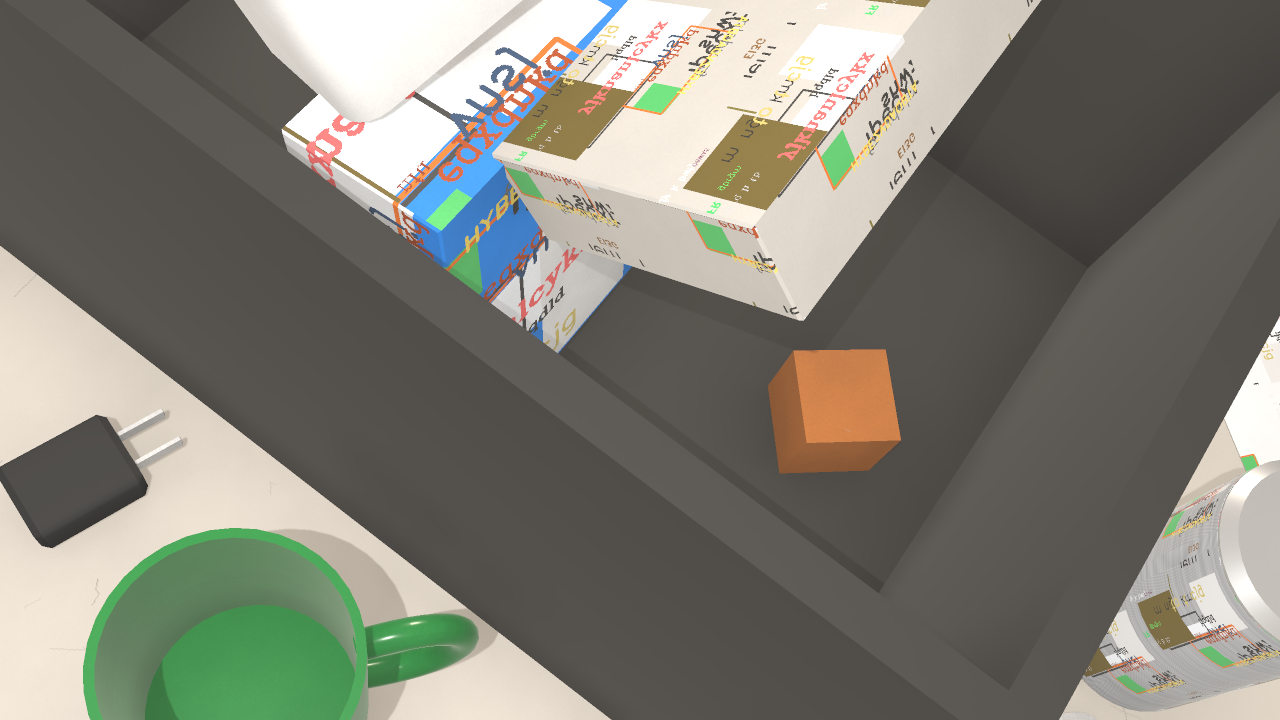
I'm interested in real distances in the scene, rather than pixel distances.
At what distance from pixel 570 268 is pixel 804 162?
17.0cm

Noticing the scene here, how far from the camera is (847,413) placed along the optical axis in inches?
20.23

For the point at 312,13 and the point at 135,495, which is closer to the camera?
the point at 312,13

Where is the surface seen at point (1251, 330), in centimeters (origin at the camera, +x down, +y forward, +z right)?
(-0.7, 34.2, 15.4)

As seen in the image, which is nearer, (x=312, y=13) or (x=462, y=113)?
(x=312, y=13)

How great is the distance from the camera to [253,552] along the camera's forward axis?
41.6 centimetres

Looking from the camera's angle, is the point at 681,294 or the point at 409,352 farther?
the point at 681,294

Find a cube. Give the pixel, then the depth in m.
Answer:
[833, 411], 0.513 m

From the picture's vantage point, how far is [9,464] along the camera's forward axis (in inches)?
18.62

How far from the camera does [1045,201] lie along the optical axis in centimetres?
58.9

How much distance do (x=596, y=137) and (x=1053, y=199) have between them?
0.929ft

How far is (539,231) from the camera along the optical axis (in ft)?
1.455

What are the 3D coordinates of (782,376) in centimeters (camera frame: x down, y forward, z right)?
(0.7, 53.4, 5.6)

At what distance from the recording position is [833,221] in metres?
0.349

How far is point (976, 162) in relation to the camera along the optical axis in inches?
23.50

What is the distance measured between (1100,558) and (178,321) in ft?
0.962

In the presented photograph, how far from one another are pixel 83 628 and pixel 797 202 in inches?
11.89

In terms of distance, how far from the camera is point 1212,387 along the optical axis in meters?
0.334
